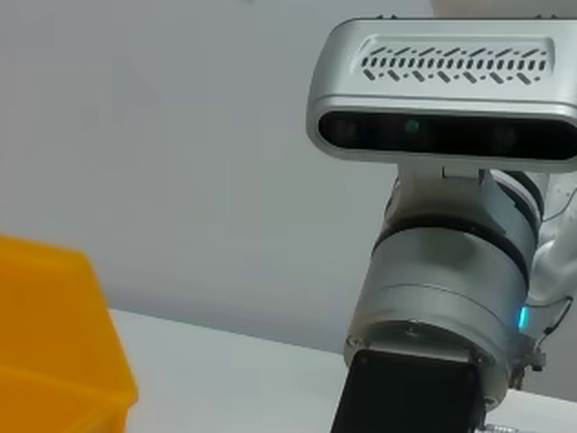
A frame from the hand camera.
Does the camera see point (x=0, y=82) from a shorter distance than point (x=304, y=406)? no
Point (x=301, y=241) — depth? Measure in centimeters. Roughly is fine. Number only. 88
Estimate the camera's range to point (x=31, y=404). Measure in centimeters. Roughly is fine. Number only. 52
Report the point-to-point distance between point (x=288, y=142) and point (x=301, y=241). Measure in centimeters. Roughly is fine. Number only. 8
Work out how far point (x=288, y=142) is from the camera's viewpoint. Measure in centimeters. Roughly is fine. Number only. 87
